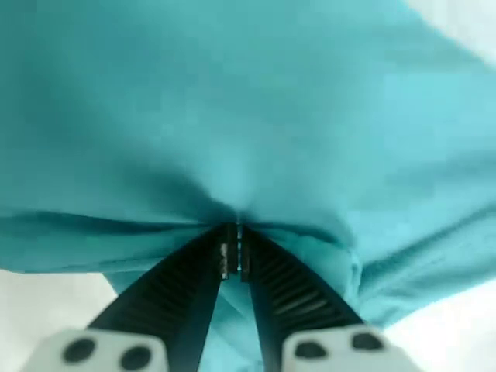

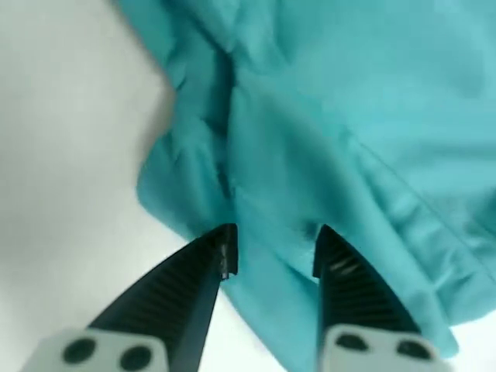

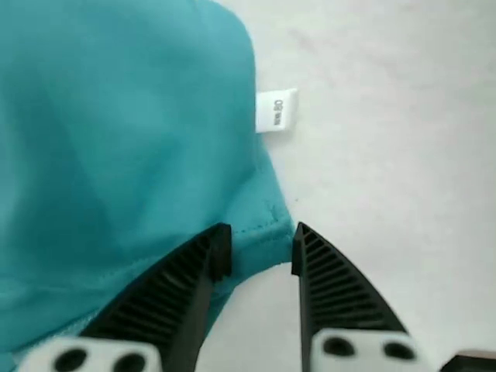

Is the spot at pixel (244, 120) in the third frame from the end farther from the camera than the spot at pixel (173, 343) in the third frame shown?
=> Yes.
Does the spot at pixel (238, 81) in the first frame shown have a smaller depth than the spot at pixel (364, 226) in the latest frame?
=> Yes.
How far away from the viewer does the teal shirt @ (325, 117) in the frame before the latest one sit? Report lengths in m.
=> 0.129m.
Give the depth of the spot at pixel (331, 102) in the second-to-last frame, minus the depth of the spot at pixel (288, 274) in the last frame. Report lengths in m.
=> -0.020m.
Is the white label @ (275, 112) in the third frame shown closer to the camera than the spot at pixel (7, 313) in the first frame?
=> Yes.
